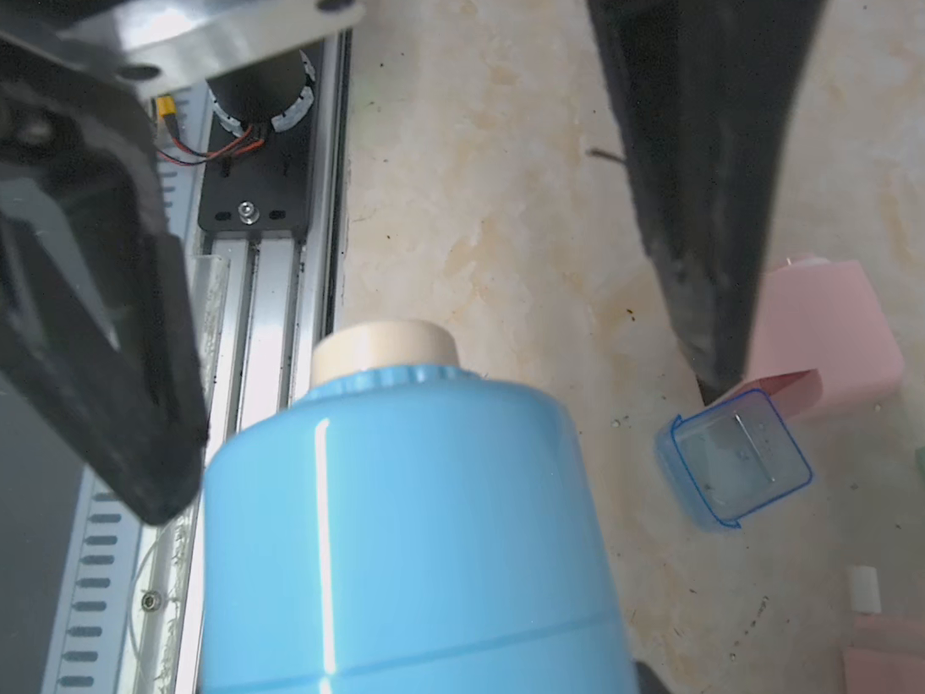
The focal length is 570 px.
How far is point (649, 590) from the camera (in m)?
0.288
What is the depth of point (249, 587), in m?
0.069
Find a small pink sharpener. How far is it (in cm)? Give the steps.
Position in the image: (823, 359)
Edges: (804, 417), (852, 261)
Apparent size = sqrt((852 - 804)**2 + (417 - 261)**2) = 163 px
Real size ~ 7.4 cm
Distance = focal length * real size / apparent size = 570 * 7.4 / 163 = 25.9 cm
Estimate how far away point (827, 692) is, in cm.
26.9
